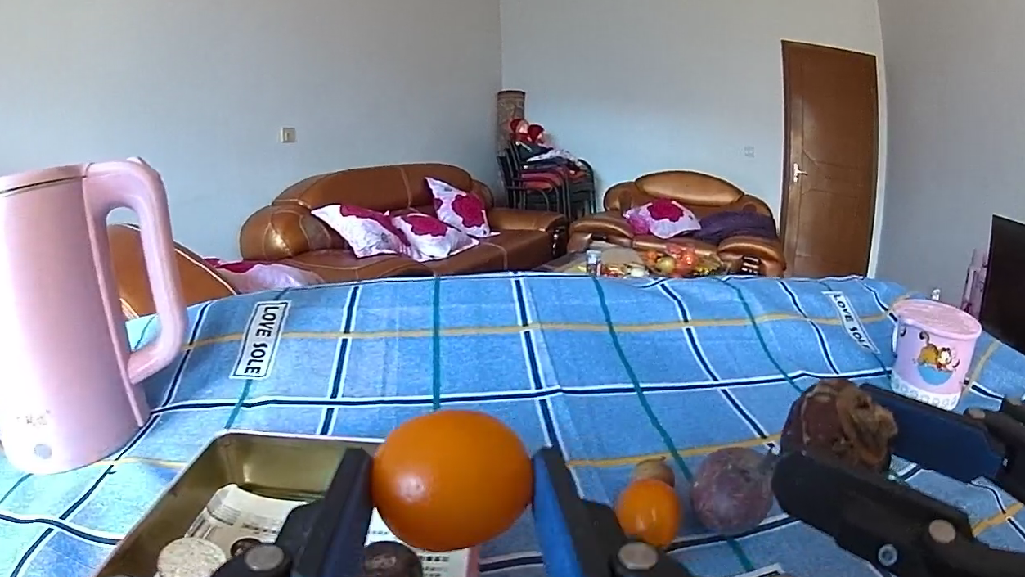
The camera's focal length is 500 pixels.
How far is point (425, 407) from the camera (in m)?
0.362
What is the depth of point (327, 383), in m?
0.383
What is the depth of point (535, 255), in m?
3.159
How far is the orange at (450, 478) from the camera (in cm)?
11.5
